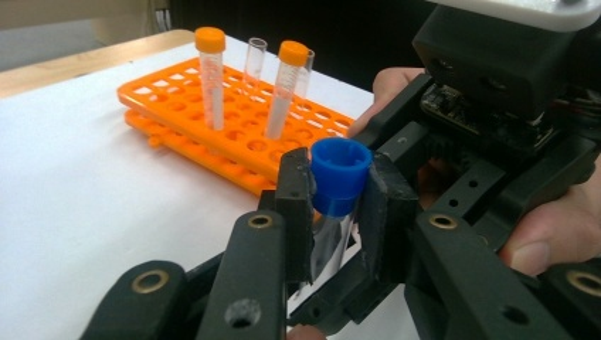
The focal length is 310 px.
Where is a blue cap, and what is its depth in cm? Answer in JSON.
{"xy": [340, 156], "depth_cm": 10.9}
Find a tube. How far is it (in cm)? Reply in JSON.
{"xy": [209, 36], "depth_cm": 21.5}
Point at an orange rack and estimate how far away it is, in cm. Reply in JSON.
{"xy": [162, 95], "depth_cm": 29.7}
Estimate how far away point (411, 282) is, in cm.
7.6
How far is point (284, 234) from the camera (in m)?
0.068
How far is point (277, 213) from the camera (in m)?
0.078
